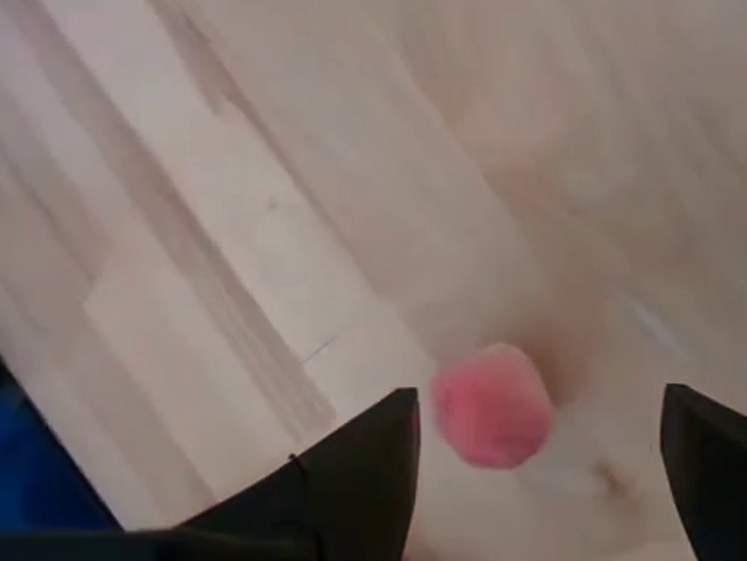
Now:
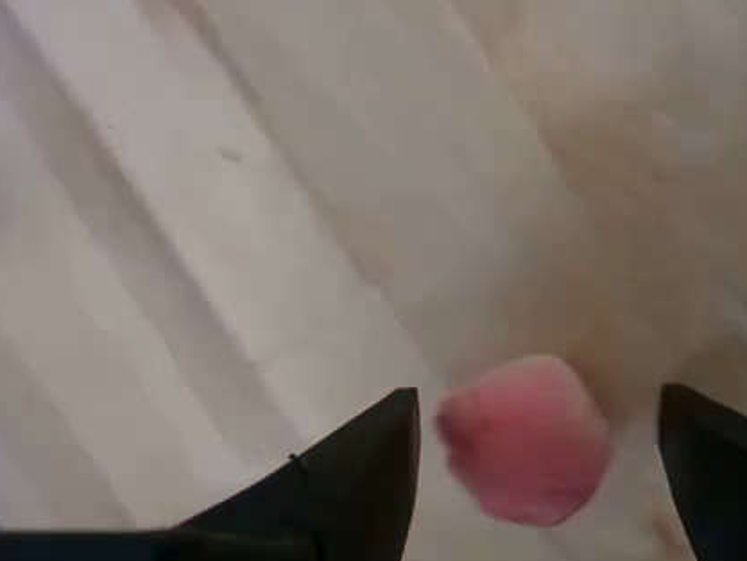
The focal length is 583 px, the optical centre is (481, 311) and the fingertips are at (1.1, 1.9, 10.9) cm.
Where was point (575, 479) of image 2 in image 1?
[529, 433]
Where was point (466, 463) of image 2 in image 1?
[450, 423]
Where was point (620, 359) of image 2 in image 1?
[558, 342]
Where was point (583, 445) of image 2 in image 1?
[533, 408]
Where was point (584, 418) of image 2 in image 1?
[534, 388]
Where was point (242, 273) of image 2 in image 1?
[286, 290]
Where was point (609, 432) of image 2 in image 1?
[552, 398]
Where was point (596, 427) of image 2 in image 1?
[542, 394]
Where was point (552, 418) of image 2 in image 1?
[510, 389]
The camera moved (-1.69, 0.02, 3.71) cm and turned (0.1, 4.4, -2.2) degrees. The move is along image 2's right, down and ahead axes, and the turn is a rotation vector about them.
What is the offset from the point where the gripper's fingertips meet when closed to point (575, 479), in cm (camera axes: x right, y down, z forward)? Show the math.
Match in image 1: (529, 433)
Lens distortion: small
Corrected for the turn = (529, 433) rotated by (-0.1, -4.4, 2.2) degrees = (479, 435)
Parallax in x = 479 - 575 = -96 px
Pixels from centre = 479 - 481 = -2 px
Depth = (focal length × move right - pixels from centre × move ahead) / parallax = (583 × (-1.69) - (-2) × 3.71) / (-96) = (-985.27 - (-7.42)) / (-96) = -977.85 / (-96) = 10.2 cm
Right of the camera = (x - centre x) × depth / focal length = (575 - 481) × 10.2 / 583 = 1.6 cm
Down from the camera = (y - centre y) × depth / focal length = (479 - 311) × 10.2 / 583 = 2.9 cm
From the fingertips = (right, down, depth) - fingertips = (1.6, 2.9, 10.2) - (1.1, 1.9, 10.9) = (0.5, 1.0, -0.7) cm
Is that point where the fingertips would close? yes
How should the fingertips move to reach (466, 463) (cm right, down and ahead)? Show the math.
Match in image 1: (450, 423)
Lens distortion: small
Corrected for the turn = (450, 423) rotated by (-0.1, -4.4, 2.2) degrees = (400, 423)
Parallax in x = 400 - 466 = -66 px
Pixels from centre = 400 - 481 = -81 px
Depth = (focal length × move right - pixels from centre × move ahead) / parallax = (583 × (-1.69) - (-81) × 3.71) / (-66) = (-985.27 - (-300.51)) / (-66) = -684.76 / (-66) = 10.4 cm
Right of the camera = (x - centre x) × depth / focal length = (466 - 481) × 10.4 / 583 = -0.3 cm
Down from the camera = (y - centre y) × depth / focal length = (463 - 311) × 10.4 / 583 = 2.7 cm
From the fingertips = (right, down, depth) - fingertips = (-0.3, 2.7, 10.4) - (1.1, 1.9, 10.9) = (-1.4, 0.8, -0.5) cm
Is that point where the fingertips would close? yes
